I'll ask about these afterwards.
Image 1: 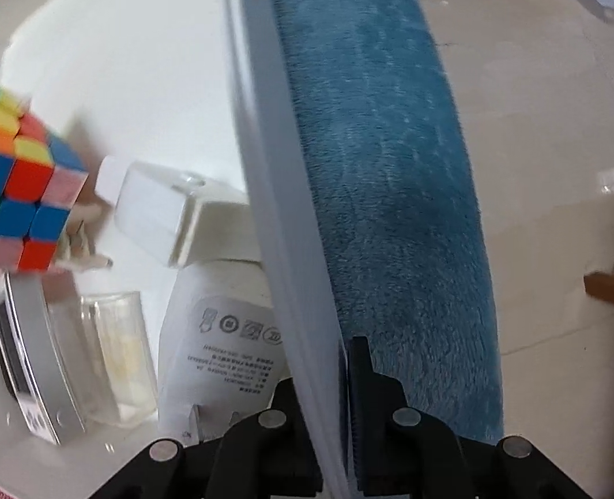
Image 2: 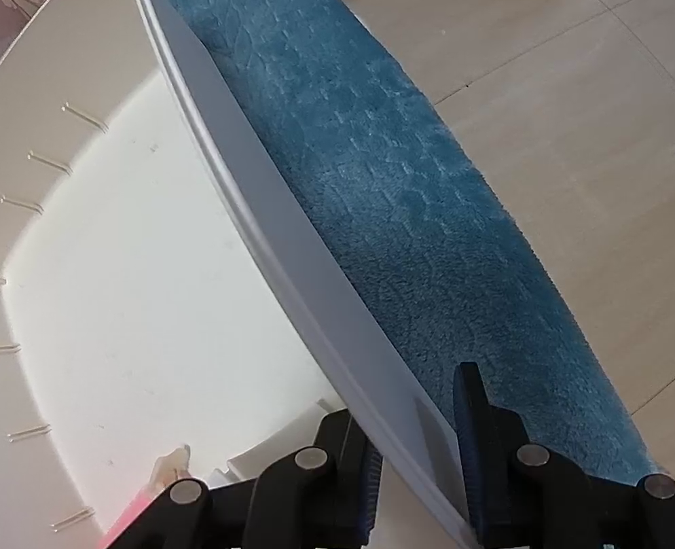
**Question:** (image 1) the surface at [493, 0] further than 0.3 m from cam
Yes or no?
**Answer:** yes

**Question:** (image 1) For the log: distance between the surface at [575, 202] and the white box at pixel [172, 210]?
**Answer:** 0.90 m

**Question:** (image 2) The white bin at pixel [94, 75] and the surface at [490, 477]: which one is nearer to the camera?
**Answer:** the surface at [490, 477]

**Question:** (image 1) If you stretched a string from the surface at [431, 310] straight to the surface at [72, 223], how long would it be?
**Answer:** 0.16 m

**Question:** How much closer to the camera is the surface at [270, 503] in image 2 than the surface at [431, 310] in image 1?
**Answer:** 0.06 m

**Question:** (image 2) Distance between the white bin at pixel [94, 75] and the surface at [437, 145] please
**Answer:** 0.18 m

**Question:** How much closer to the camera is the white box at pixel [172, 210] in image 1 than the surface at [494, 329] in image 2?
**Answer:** 0.04 m

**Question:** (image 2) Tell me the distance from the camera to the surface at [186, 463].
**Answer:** 0.18 m

